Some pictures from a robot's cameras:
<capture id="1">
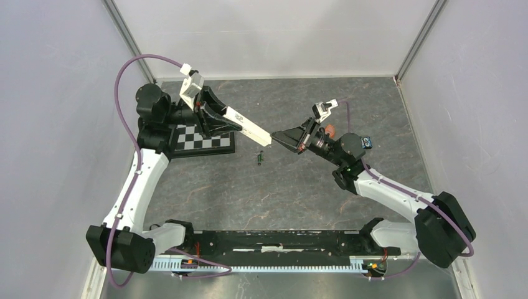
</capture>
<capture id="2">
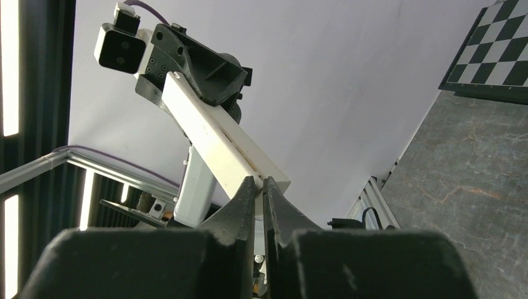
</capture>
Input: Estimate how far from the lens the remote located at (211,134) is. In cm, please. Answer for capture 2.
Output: 18 cm
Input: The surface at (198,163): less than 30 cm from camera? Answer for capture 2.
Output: Nope
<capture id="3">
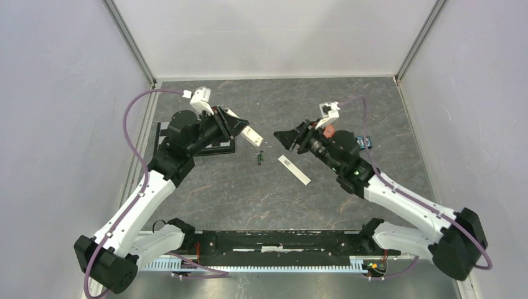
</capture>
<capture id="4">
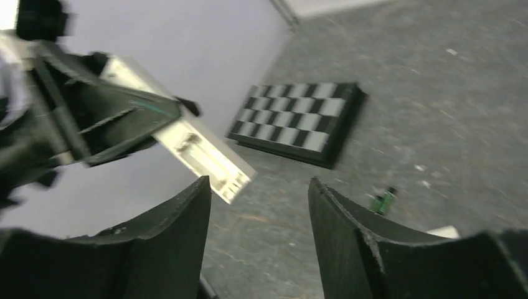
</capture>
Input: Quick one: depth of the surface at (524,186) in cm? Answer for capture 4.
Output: 29 cm
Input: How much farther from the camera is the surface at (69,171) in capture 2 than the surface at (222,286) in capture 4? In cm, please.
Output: 246 cm
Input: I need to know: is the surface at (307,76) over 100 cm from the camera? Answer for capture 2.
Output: Nope
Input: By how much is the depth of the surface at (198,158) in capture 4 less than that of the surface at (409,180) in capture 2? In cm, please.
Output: 38 cm
